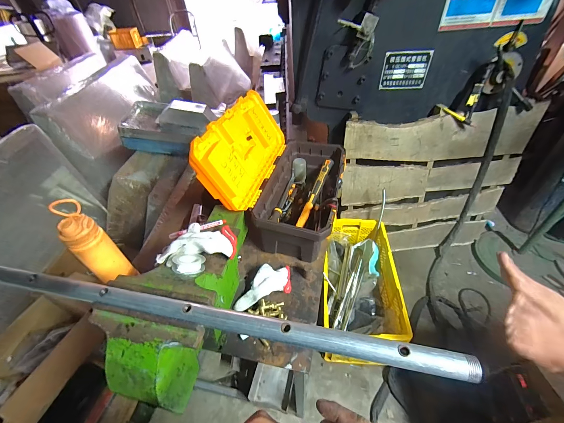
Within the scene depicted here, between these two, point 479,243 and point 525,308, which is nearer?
point 525,308

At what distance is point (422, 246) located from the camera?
1.707m

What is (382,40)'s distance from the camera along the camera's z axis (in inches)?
41.15

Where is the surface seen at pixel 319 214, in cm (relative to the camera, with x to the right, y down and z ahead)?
(11.2, 0.9, 77.4)

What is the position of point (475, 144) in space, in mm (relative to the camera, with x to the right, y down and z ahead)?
(956, -330, 1286)

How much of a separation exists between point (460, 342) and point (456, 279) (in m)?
0.374

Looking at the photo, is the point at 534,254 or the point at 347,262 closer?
the point at 347,262

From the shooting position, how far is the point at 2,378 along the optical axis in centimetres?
107.6

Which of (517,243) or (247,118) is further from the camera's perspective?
(517,243)

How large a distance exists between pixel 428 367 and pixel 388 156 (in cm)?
115.8

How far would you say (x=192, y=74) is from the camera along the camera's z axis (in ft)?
7.499

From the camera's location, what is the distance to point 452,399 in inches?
44.58

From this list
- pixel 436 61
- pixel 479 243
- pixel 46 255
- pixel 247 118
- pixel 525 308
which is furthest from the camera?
pixel 479 243

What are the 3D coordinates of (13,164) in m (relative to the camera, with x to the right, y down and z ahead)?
(-1.363, -0.238, 1.319)

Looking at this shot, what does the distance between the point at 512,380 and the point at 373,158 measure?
101.3 cm

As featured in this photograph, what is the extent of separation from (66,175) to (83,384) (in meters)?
1.266

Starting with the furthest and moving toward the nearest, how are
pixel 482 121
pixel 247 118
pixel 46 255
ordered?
pixel 46 255 > pixel 482 121 > pixel 247 118

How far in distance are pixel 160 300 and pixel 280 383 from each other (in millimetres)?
962

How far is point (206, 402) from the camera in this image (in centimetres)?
115.6

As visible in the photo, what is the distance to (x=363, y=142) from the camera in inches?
50.40

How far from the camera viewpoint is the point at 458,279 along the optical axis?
5.209ft

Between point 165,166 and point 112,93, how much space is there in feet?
4.154

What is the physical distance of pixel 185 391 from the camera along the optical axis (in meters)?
0.478
